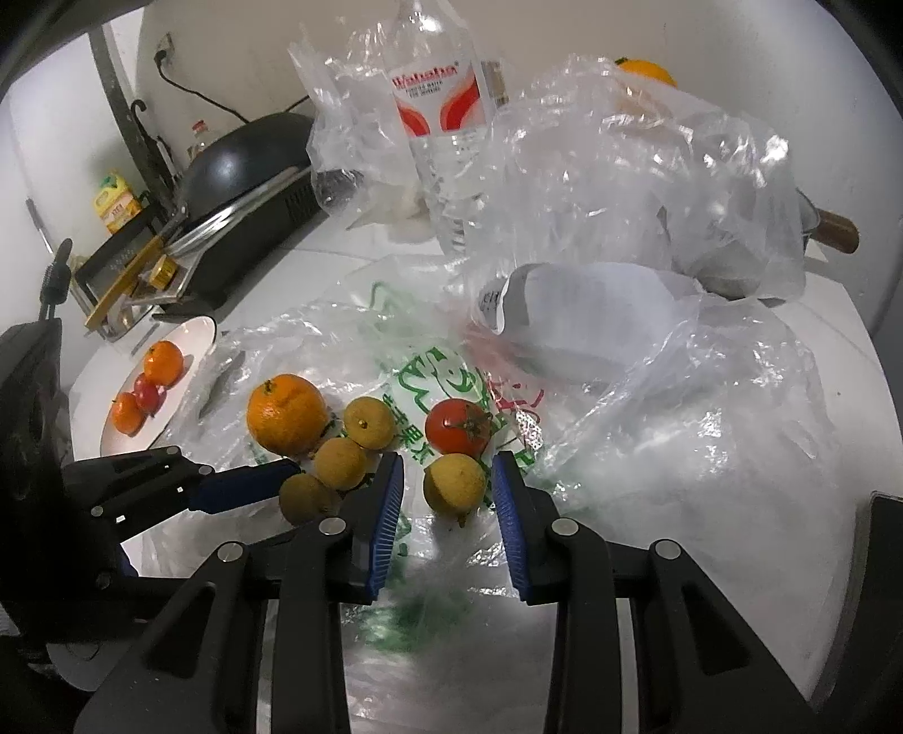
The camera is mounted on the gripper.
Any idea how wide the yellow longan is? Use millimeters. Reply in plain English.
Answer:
I'd estimate 25 mm.
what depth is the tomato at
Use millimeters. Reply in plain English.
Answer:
Close to 139 mm.
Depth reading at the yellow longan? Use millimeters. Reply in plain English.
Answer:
It's 127 mm away.
